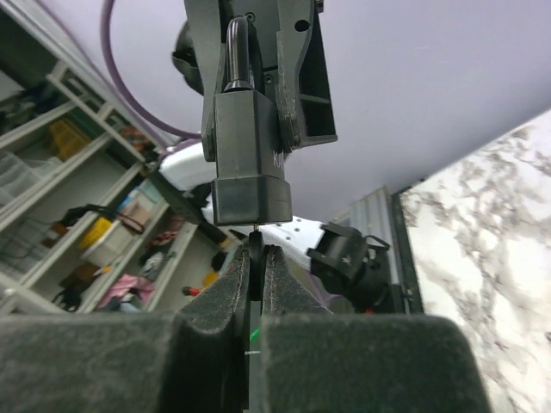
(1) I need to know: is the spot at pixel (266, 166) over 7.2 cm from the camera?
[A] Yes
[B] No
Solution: [A] Yes
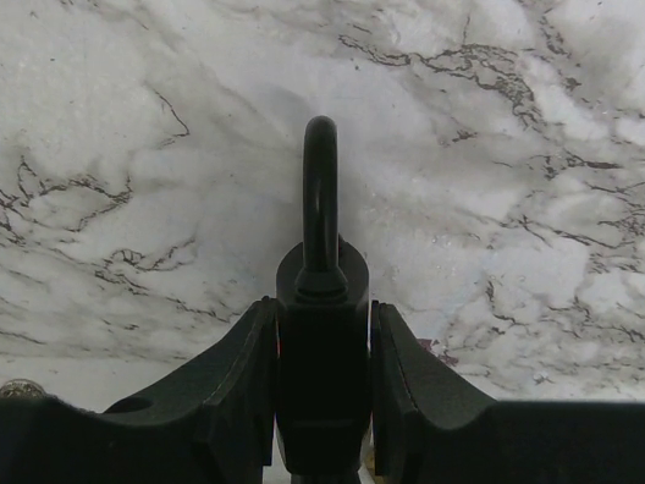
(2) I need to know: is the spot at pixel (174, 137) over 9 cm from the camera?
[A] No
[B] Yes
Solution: [B] Yes
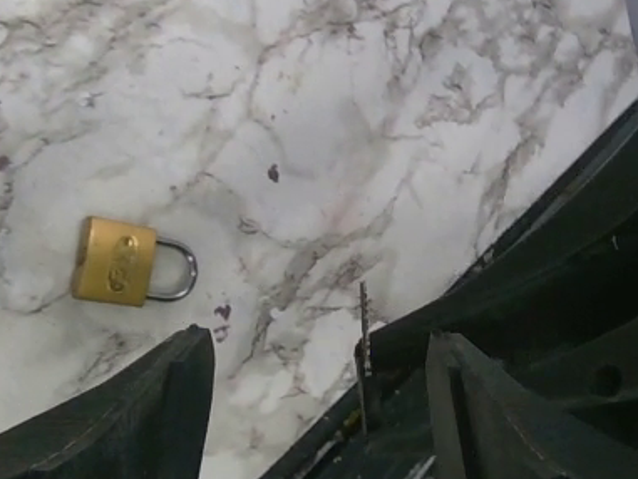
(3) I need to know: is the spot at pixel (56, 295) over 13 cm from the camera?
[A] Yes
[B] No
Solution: [A] Yes
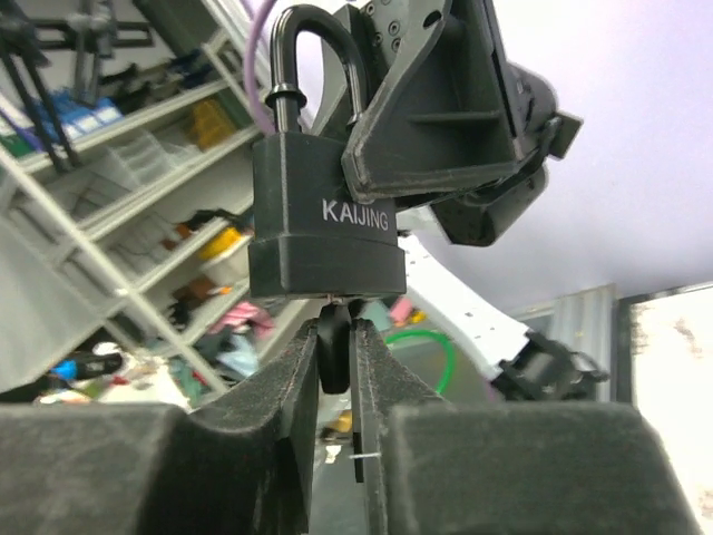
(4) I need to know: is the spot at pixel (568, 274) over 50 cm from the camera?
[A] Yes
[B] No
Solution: [A] Yes
